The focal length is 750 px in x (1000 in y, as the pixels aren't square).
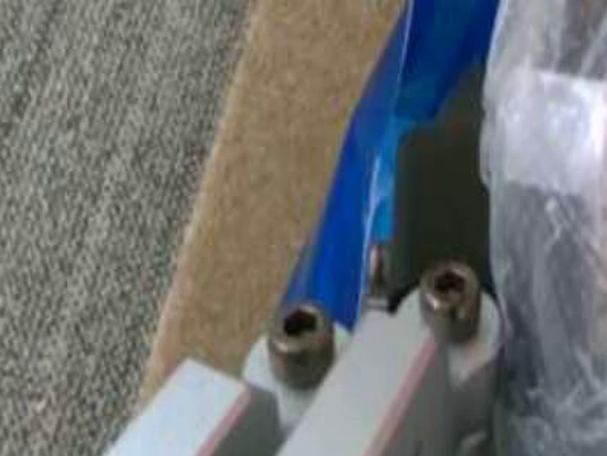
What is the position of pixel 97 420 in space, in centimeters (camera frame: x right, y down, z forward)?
(-9.5, 6.6, 38.2)

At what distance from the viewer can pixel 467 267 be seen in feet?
0.324

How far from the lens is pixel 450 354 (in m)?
0.096

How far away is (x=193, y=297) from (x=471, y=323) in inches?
11.83

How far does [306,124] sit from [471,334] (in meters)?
0.316

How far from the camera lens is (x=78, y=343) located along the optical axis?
38.9 centimetres

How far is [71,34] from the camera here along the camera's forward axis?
0.419 m

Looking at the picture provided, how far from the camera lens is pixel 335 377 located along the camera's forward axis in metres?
0.087

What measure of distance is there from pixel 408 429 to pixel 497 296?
25 mm

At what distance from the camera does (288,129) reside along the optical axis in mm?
408

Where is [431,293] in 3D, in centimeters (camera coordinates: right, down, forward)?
(1.7, 0.6, 9.6)

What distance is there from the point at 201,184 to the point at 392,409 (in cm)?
33.1

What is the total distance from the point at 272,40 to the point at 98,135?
9.8cm

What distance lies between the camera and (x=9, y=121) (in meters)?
0.409

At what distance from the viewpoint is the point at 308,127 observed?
408mm

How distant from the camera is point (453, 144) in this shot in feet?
0.397

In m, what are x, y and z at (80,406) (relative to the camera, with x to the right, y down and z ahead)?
(-0.102, 0.062, 0.383)
